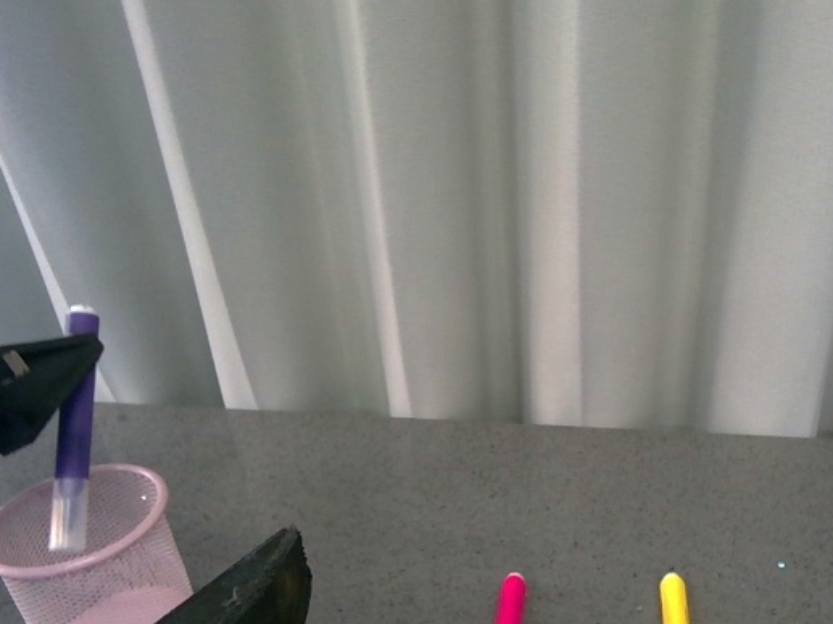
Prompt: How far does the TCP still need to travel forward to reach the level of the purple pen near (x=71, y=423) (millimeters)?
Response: 232 mm

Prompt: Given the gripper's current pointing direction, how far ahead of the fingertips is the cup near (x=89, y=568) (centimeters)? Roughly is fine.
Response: 17 cm

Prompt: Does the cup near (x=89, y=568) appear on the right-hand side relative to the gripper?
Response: no

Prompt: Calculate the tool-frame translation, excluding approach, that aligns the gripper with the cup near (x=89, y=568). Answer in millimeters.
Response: 203 mm to the left and 165 mm down

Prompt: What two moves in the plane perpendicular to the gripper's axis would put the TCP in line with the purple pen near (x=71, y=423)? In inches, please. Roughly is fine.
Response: 9 in to the left and 5 in down

